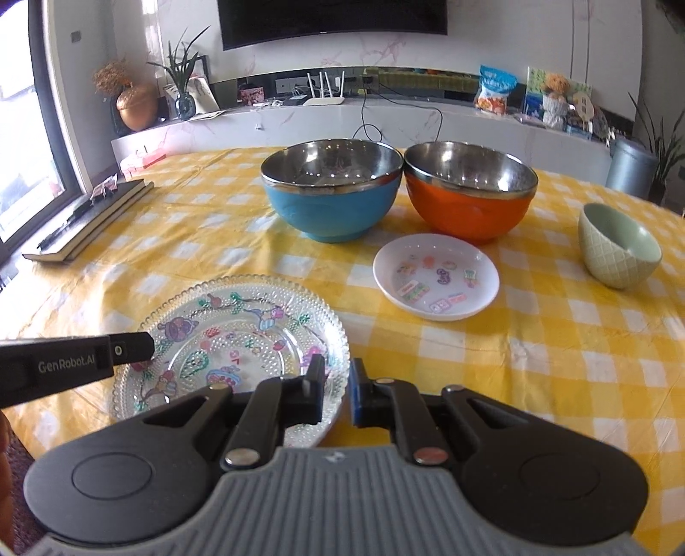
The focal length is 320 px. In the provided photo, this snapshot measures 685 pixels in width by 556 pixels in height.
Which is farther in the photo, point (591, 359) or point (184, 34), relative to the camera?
point (184, 34)

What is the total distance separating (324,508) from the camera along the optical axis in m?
0.042

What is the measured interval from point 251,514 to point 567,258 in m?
0.338

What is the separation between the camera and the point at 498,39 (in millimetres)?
1088

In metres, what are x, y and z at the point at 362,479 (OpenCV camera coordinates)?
(0.004, 0.034, 0.050)

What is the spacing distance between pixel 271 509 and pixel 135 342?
0.152 meters

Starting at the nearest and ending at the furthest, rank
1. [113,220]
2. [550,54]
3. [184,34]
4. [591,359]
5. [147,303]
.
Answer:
1. [591,359]
2. [147,303]
3. [113,220]
4. [550,54]
5. [184,34]

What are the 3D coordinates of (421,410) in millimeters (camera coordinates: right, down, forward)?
(21, 31, 75)

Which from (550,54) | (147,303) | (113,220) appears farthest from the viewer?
(550,54)

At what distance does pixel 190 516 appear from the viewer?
3.7 centimetres

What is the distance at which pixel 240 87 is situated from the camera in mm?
1660

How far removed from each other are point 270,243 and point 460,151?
21.8 centimetres

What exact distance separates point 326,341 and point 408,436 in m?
0.131

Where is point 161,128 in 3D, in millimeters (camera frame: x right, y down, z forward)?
(-1130, -1029, 1639)

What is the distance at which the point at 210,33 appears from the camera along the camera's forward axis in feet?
4.485

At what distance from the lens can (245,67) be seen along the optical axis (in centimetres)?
152.6

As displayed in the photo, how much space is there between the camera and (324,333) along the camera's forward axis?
0.644 ft

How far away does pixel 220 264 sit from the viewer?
11.13 inches

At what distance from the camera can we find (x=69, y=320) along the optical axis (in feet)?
0.771

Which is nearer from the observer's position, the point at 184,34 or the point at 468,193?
the point at 468,193

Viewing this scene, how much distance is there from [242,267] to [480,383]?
0.211 m

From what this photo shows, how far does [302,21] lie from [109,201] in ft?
4.892

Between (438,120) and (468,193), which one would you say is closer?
(468,193)
